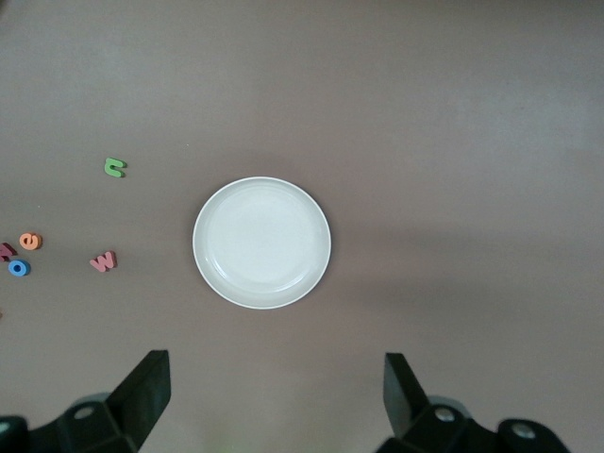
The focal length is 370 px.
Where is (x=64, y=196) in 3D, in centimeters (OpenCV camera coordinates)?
(-34.9, -4.6, 52.7)

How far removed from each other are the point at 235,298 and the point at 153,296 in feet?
0.430

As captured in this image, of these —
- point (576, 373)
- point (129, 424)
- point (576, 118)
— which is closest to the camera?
point (129, 424)

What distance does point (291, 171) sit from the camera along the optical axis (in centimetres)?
52.6

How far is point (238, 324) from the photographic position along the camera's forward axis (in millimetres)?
578

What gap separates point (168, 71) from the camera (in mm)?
492

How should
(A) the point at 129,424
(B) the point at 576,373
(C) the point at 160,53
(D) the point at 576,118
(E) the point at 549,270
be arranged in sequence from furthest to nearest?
(B) the point at 576,373, (E) the point at 549,270, (D) the point at 576,118, (C) the point at 160,53, (A) the point at 129,424

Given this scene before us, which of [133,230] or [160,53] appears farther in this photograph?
[133,230]

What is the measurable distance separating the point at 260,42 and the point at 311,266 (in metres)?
0.320

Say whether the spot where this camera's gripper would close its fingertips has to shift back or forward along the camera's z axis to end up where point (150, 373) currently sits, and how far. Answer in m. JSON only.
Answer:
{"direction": "back", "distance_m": 0.033}

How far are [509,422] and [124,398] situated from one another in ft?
0.373

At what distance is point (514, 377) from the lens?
2.000 ft

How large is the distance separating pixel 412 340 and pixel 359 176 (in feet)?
0.924

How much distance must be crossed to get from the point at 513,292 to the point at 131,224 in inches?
23.59

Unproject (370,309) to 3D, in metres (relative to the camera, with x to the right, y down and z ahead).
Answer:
(0.104, 0.128, 0.577)

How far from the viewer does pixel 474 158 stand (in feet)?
1.735

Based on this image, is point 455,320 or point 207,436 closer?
point 455,320

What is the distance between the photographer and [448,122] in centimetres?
51.7

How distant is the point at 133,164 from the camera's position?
519 millimetres

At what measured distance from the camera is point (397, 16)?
1.588 ft

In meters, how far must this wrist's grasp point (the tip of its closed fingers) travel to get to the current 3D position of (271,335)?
0.437

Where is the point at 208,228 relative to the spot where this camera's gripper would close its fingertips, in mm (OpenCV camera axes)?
(-129, -59, 365)

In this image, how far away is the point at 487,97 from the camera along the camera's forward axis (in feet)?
1.675

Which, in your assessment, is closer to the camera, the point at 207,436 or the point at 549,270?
the point at 549,270

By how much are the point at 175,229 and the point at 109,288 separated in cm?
14.3

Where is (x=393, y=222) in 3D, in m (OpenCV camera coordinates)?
(0.133, -0.009, 0.547)

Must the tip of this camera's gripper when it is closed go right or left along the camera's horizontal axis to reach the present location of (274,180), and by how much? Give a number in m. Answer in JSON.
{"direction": "left", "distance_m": 0.031}
